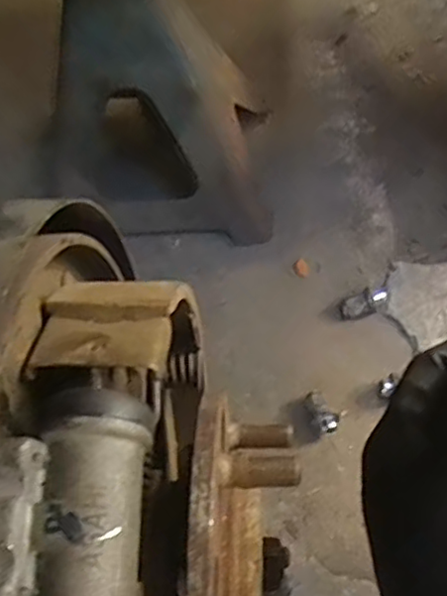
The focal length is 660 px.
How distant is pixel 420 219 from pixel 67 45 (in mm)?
449

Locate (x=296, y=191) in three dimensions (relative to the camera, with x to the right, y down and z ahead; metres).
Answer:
(0.088, -0.122, 0.805)

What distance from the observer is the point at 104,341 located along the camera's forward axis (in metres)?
0.202

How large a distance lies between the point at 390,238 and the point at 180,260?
0.247 m

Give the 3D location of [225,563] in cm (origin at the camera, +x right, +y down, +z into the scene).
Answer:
(0.0, 9.4, 22.1)

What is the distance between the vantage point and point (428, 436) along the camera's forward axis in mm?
220

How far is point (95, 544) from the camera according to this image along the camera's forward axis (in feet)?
0.527

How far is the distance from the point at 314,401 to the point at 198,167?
27.5 centimetres

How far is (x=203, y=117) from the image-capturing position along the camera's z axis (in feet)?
2.310

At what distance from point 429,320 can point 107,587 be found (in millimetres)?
596

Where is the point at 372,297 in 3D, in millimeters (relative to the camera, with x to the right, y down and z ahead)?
(158, 0, 698)

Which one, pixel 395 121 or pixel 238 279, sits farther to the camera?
pixel 395 121

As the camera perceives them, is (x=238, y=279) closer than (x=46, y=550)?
No

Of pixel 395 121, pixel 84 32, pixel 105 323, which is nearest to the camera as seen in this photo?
pixel 105 323

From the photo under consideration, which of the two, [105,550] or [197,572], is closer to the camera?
[105,550]

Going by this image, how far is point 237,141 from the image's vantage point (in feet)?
2.509

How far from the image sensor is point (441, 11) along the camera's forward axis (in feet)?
3.505

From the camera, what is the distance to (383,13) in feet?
3.515

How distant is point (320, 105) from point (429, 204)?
0.188 meters

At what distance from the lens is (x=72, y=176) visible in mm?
714

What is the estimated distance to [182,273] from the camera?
29.03 inches

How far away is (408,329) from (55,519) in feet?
1.912

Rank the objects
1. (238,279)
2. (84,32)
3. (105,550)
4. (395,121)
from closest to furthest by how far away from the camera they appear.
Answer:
1. (105,550)
2. (84,32)
3. (238,279)
4. (395,121)
